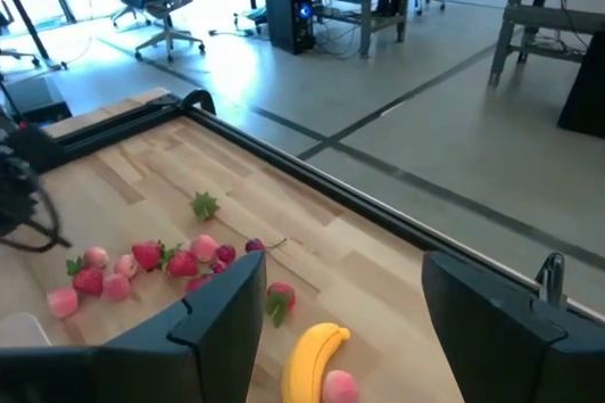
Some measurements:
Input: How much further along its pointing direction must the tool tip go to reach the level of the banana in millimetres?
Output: approximately 177 millimeters
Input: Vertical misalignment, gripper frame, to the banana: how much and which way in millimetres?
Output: 183 millimeters down
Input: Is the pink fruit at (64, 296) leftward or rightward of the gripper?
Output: left
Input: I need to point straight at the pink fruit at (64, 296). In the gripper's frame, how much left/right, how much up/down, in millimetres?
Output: 287 millimeters to the left; 179 millimeters down
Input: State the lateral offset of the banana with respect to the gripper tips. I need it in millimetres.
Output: 11 millimeters to the left
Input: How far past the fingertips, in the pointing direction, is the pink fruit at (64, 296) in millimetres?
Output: approximately 240 millimeters
